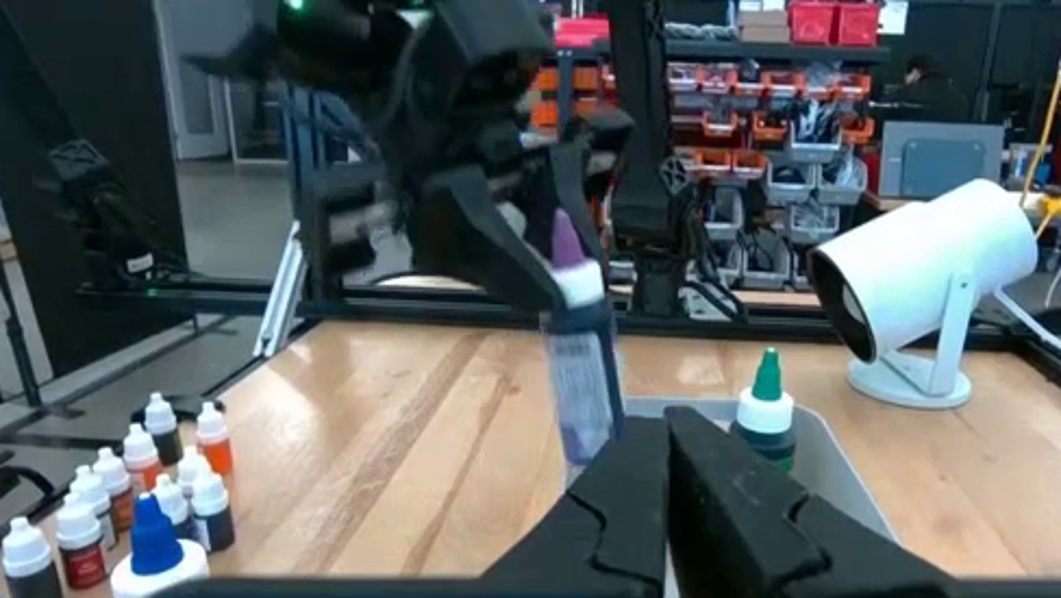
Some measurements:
depth to the tray at 825,472: 35.0cm
estimated depth of the white cylinder at 883,266: 55.5cm
the white cylinder at 883,266 span across: 8.5cm
the white cap at 22,544 range from camera: 33.0cm
